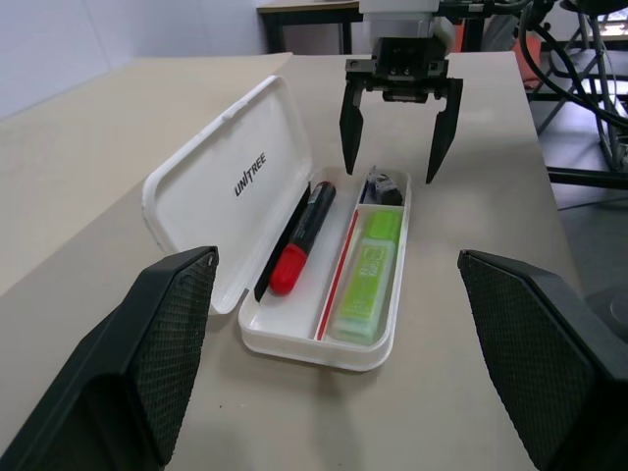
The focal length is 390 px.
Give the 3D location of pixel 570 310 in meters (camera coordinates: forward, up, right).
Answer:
(0.065, -0.013, 0.044)

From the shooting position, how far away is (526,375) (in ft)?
0.23

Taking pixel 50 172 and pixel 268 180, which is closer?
pixel 268 180

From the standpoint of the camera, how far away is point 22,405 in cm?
21.4

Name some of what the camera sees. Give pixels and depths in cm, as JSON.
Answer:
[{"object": "green marker", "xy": [366, 276], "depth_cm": 25.3}, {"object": "red marker", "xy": [303, 237], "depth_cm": 28.0}]

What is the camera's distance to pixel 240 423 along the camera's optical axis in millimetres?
196

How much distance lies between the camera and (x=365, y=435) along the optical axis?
187 millimetres

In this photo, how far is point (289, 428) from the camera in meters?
0.19

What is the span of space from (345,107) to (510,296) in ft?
0.82

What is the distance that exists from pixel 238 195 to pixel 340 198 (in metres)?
0.11

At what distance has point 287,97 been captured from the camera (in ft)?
1.02

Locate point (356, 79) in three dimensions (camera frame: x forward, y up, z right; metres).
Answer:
(0.293, 0.119, 0.033)

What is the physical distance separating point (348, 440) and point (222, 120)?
0.19m

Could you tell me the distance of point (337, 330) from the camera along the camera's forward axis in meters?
0.23

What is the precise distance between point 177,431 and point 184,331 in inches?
0.74

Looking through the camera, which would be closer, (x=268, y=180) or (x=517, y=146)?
(x=268, y=180)

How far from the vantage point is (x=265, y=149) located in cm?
28.5

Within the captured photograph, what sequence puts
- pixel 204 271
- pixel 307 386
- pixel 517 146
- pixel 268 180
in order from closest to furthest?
pixel 204 271 < pixel 307 386 < pixel 268 180 < pixel 517 146
